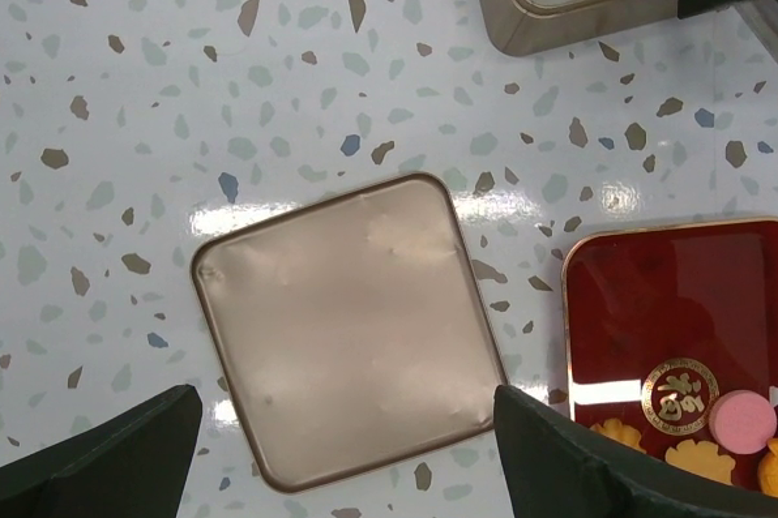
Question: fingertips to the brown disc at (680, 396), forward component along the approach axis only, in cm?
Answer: The along-axis distance from the fingertips to the brown disc at (680, 396) works out to 11.2 centimetres.

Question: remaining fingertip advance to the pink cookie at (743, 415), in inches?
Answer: Measured along the approach axis, the fingertips are short of the pink cookie at (743, 415) by 3.8 inches.

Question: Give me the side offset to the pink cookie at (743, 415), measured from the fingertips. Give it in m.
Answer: For the fingers to line up with the pink cookie at (743, 415), the hand should shift 0.268 metres to the right.

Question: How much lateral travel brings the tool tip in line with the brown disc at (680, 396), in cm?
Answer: The left/right gap between the gripper fingers and the brown disc at (680, 396) measures 22.7 centimetres to the right.

